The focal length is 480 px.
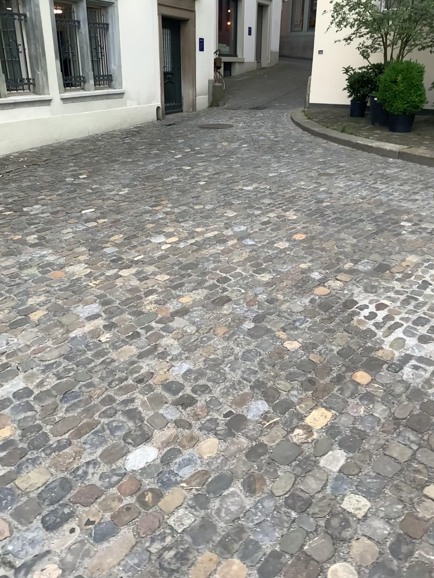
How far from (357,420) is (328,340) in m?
0.60

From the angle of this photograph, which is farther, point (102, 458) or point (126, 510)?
point (102, 458)

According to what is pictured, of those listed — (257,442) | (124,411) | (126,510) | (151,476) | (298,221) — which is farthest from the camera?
(298,221)

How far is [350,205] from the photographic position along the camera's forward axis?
4.75 meters

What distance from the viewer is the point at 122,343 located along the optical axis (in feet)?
8.48

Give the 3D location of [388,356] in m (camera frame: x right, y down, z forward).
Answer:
(0.88, 0.38, 2.46)

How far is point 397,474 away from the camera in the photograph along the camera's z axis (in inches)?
70.3

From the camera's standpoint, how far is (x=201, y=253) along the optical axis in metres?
3.66

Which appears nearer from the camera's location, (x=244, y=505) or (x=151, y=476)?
(x=244, y=505)

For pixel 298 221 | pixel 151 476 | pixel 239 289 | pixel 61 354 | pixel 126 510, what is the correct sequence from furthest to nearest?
pixel 298 221 → pixel 239 289 → pixel 61 354 → pixel 151 476 → pixel 126 510

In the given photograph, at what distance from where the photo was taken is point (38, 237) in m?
4.00

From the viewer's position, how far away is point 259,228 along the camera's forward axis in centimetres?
414

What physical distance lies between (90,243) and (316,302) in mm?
1891

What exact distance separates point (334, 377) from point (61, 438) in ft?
4.15

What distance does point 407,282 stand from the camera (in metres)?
3.19

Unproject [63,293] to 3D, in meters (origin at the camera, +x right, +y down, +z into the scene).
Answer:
(-0.98, 0.07, 3.08)

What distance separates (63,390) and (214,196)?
3087mm

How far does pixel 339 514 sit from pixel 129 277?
210 centimetres

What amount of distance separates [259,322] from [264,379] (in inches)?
20.0

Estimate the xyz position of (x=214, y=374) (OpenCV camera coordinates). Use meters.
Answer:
(-0.01, 0.45, 2.34)

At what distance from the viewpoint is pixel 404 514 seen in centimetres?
163

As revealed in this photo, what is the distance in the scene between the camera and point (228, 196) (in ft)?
16.1
